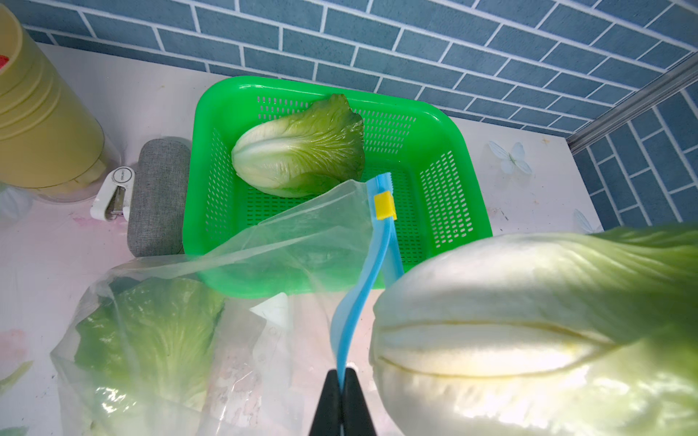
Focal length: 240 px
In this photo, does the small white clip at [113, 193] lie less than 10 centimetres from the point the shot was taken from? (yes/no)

no

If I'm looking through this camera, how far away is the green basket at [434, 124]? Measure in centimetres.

about 37 centimetres

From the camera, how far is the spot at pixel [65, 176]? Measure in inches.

about 10 inches

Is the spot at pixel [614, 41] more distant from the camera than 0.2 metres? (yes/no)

yes

